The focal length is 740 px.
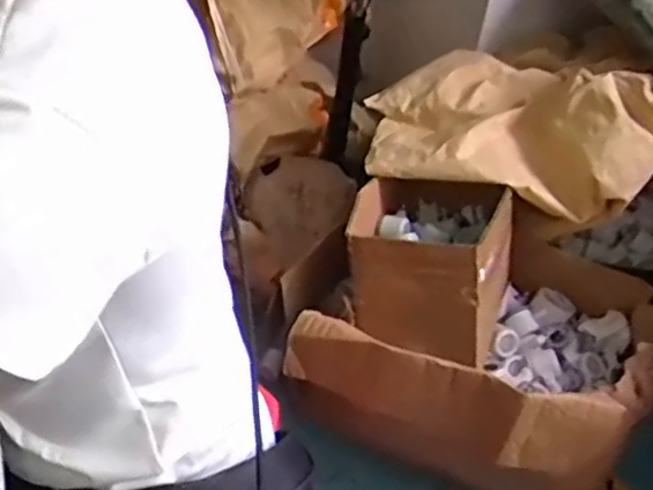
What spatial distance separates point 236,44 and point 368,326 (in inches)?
27.90

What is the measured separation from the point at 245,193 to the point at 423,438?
0.80 metres

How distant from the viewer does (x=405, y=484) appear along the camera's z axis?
1.33 m

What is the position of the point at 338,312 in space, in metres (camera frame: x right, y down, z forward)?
(0.020, 0.121, 1.317)

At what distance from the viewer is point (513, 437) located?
3.800ft

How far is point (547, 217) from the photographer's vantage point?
4.706 ft

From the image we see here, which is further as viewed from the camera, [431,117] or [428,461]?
[431,117]

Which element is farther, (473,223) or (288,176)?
(288,176)

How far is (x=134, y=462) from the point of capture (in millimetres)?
546

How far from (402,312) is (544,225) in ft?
1.28

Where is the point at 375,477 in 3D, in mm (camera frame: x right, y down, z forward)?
(87, 421, 1336)

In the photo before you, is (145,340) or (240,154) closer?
(145,340)

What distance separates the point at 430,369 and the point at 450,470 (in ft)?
0.78

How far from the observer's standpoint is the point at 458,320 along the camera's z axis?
1228 mm

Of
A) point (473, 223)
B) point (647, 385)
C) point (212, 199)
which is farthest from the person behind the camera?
point (473, 223)

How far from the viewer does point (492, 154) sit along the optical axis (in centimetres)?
134.4

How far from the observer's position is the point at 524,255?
144.3 cm

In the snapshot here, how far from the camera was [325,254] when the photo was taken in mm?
1272

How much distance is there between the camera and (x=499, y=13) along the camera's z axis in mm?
1853

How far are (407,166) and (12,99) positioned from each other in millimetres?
1080

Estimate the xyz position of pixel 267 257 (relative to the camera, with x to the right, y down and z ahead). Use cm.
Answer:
(-13.6, 2.8, 169.2)

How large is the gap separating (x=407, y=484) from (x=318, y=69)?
1.06m

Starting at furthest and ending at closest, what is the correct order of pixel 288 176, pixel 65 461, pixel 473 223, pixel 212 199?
pixel 288 176, pixel 473 223, pixel 65 461, pixel 212 199
